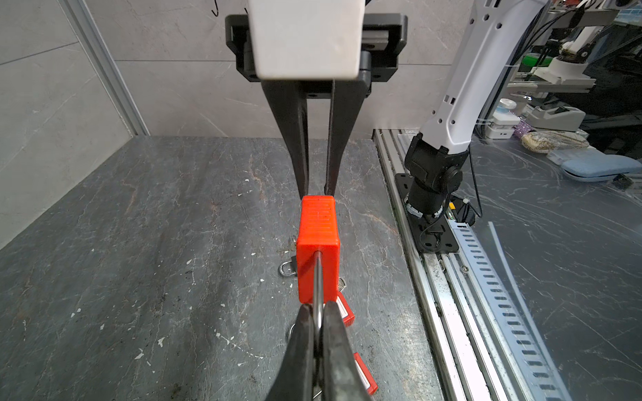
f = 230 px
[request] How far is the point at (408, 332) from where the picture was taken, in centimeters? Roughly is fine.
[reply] 32 cm
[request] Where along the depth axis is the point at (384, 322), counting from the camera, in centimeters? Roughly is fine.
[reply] 33 cm
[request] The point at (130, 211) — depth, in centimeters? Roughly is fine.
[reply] 47 cm
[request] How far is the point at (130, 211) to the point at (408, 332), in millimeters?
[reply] 546 mm
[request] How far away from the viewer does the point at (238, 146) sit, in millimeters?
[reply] 642 mm
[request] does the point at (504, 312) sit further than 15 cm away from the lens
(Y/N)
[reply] Y
